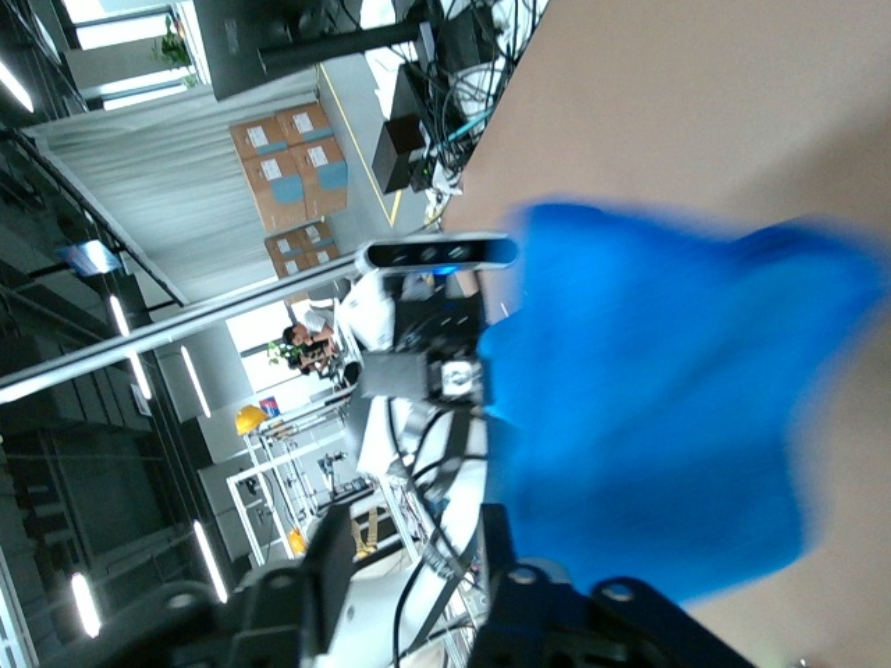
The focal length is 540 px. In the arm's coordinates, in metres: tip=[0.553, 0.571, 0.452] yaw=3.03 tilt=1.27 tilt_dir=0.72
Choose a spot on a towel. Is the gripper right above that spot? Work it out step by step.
Towel: at (656, 404)
Going straight down, the gripper lands at: (852, 320)
Gap right in the image ≈ -0.009 m
Gap up in the image ≈ -0.016 m
Image right, in the arm's axes = (cos(yaw), sin(yaw)) = (cos(3.03), sin(3.03)) = (-0.994, 0.111)
Image up, in the arm's axes = (-sin(yaw), cos(yaw)) = (-0.111, -0.994)
Move = gap right · image right + gap up · image up = -0.009 · (-0.994, 0.111) + (-0.016) · (-0.111, -0.994) = (0.011, 0.015) m
Target = tip + move = (0.553, 0.571) + (0.011, 0.015) = (0.564, 0.586) m
Distance to move = √(0.011² + 0.015²) = 0.019 m
Lined up (within 0.02 m)? 0.019 < 0.02, so yes
